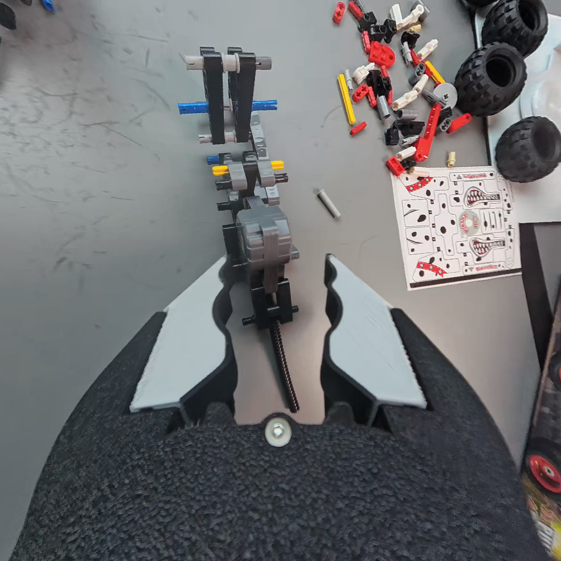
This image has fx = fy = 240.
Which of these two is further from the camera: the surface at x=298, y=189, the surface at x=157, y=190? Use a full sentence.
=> As for the surface at x=298, y=189 and the surface at x=157, y=190, the farther away is the surface at x=298, y=189.
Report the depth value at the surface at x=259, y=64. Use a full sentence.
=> From the lens, the surface at x=259, y=64 is about 11.3 cm away.
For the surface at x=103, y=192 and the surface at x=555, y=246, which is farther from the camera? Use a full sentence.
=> Between the surface at x=103, y=192 and the surface at x=555, y=246, the object deeper in the scene is the surface at x=555, y=246.
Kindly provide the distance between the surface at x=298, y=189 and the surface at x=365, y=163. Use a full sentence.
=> A straight line from the surface at x=298, y=189 to the surface at x=365, y=163 would be 6.5 cm long.
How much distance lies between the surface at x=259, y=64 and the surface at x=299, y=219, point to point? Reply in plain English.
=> Straight-line distance, the surface at x=259, y=64 to the surface at x=299, y=219: 9.2 cm.
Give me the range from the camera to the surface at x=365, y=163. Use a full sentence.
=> From the look of it, the surface at x=365, y=163 is 19.7 cm from the camera.
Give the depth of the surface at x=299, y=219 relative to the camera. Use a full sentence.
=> Measured from the camera, the surface at x=299, y=219 is 18.0 cm away.
